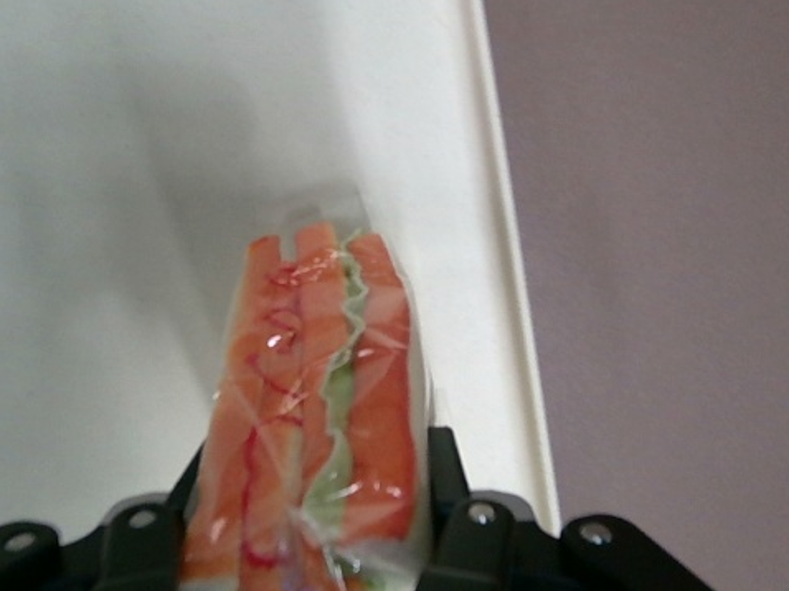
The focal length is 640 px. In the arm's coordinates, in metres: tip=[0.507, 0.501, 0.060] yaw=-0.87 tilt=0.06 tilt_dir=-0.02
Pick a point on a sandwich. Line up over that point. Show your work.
Sandwich: at (319, 383)
Where the gripper would land: (335, 453)
Gap right in the image ≈ -0.003 m
Gap up in the image ≈ 0.020 m
Image right, in the arm's axes = (cos(yaw), sin(yaw)) = (cos(-0.87), sin(-0.87)) = (0.645, -0.764)
Image up, in the arm's axes = (-sin(yaw), cos(yaw)) = (0.764, 0.645)
Move = gap right × image right + gap up × image up = -0.003 × (0.645, -0.764) + 0.020 × (0.764, 0.645) = (0.013, 0.015) m
Target = tip + move = (0.507, 0.501) + (0.013, 0.015) = (0.520, 0.516) m
Distance to move = √(0.013² + 0.015²) = 0.01985 m
Lined up before the move (within 0.02 m)? 0.01985 < 0.02, so yes
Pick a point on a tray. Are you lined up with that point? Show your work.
Tray: at (88, 86)
Where the gripper would land: (335, 453)
Gap right in the image ≈ -0.081 m
Gap up in the image ≈ 0.099 m
Image right, in the arm's axes = (cos(yaw), sin(yaw)) = (cos(-0.87), sin(-0.87)) = (0.645, -0.764)
Image up, in the arm's axes = (-sin(yaw), cos(yaw)) = (0.764, 0.645)
Move = gap right × image right + gap up × image up = -0.081 × (0.645, -0.764) + 0.099 × (0.764, 0.645) = (0.023, 0.126) m
Target = tip + move = (0.507, 0.501) + (0.023, 0.126) = (0.530, 0.627) m
Distance to move = √(0.023² + 0.126²) = 0.128 m
Lined up (within 0.02 m)? 0.128 ≥ 0.02, so no
